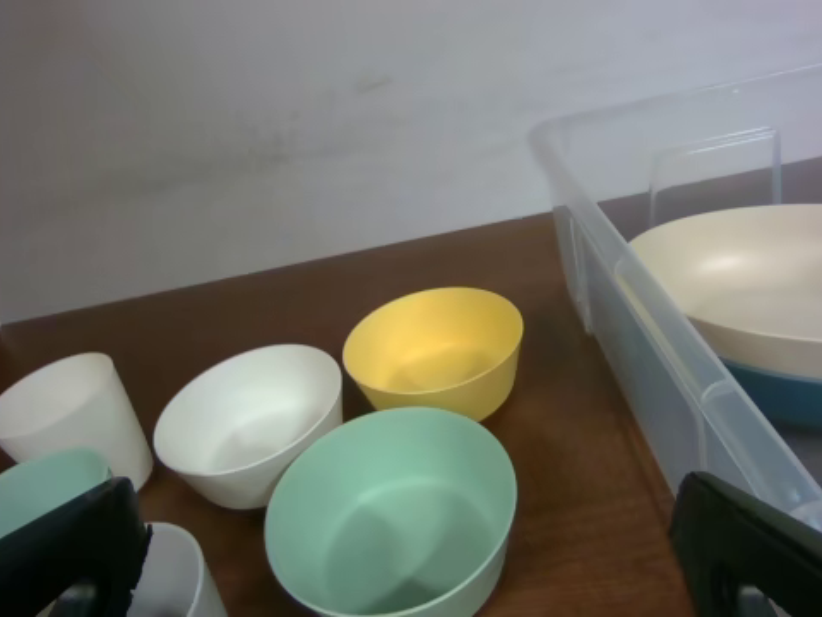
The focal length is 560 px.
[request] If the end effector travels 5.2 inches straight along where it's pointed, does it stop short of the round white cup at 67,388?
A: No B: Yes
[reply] B
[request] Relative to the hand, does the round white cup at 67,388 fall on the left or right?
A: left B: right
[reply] A
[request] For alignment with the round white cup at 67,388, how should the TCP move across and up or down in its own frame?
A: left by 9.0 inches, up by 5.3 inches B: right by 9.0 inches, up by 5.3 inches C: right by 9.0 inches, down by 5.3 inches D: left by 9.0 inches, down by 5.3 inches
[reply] D
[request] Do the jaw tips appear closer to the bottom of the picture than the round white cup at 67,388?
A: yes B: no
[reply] A
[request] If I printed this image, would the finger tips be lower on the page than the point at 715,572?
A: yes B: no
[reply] B
